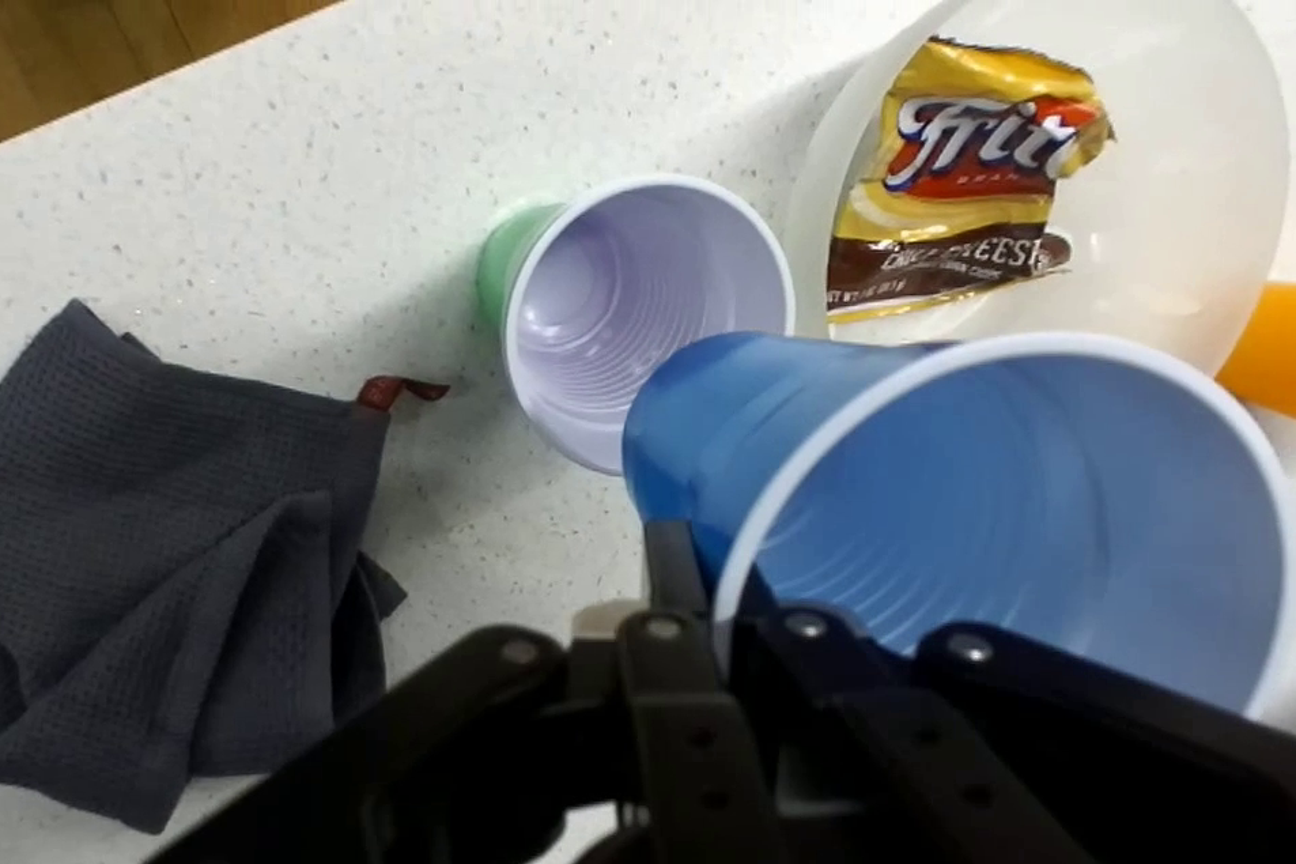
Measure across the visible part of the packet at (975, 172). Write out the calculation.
Physical size ≈ 11.1 cm
Opposite edges: (928, 305), (1020, 49)
Size in the image = sqrt((1020 - 928)^2 + (305 - 49)^2) = 272 px
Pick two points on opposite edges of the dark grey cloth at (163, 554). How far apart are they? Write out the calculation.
Physical size ≈ 17.8 cm
Opposite edges: (73, 805), (228, 377)
Size in the image = sqrt((228 - 73)^2 + (805 - 377)^2) = 455 px
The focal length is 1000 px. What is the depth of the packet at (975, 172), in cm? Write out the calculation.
Depth = focal length * physical size / size in the image = 1000 * 11.1 / 272 = 40.8 cm
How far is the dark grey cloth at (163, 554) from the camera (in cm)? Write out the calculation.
Depth = focal length * physical size / size in the image = 1000 * 17.8 / 455 = 39.1 cm
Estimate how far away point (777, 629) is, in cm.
12.9
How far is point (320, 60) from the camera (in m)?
0.366
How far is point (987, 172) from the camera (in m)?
0.393
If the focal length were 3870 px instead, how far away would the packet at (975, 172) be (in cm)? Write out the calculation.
Depth = focal length * physical size / size in the image = 3870 * 11.1 / 272 = 157.9 cm
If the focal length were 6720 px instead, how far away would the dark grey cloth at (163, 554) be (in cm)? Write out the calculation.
Depth = focal length * physical size / size in the image = 6720 * 17.8 / 455 = 262.9 cm
